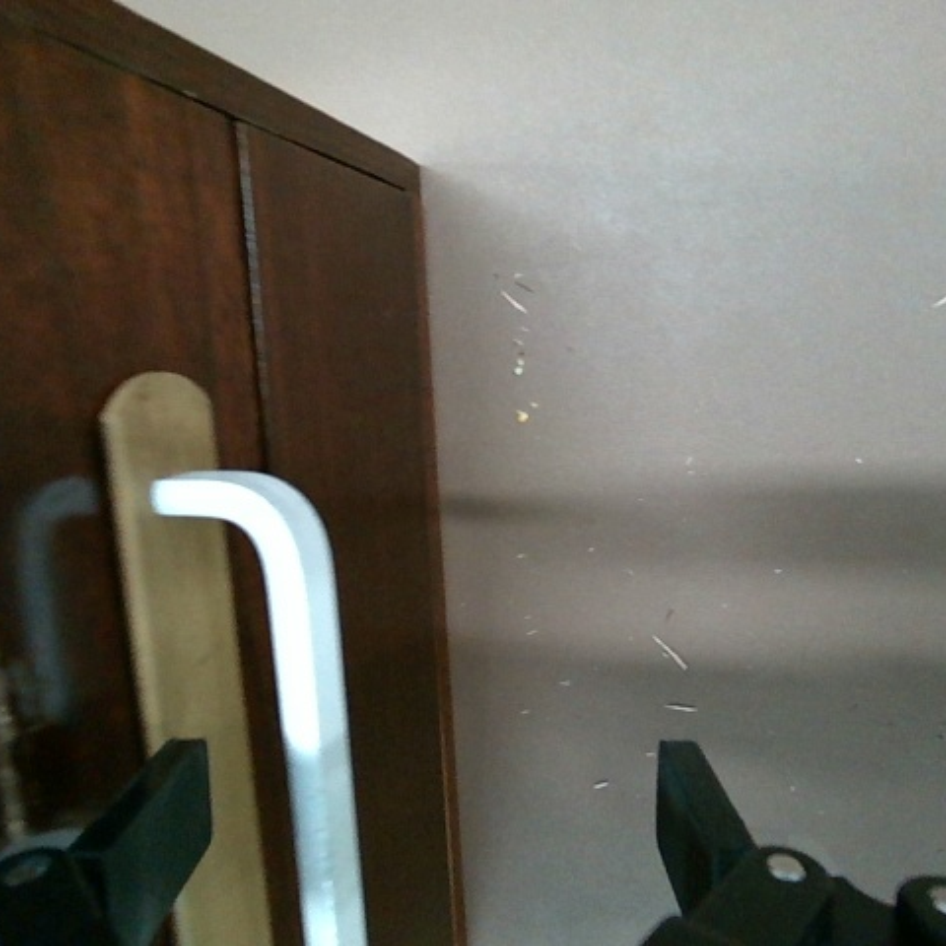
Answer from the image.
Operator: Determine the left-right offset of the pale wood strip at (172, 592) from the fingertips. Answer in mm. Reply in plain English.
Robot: Just about 53 mm left.
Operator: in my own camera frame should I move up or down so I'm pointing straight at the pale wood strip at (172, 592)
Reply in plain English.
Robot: Shift up.
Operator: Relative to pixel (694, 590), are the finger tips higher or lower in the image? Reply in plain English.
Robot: The finger tips are lower in the image.
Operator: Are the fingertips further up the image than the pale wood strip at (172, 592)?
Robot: No.
